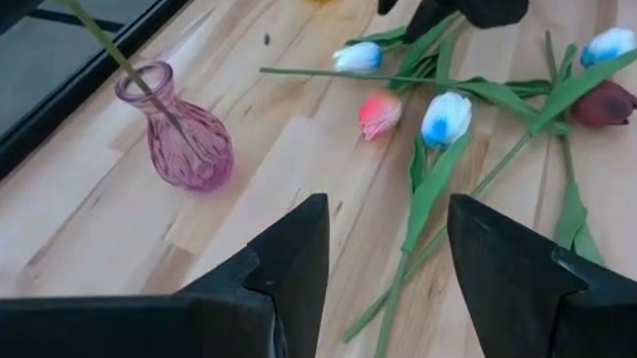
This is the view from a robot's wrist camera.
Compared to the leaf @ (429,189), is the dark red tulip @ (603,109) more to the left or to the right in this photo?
right

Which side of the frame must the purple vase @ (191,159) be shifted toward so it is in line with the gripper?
right

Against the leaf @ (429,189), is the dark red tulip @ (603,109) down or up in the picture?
up

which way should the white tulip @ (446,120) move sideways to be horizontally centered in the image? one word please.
left

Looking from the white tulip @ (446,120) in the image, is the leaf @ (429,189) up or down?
down

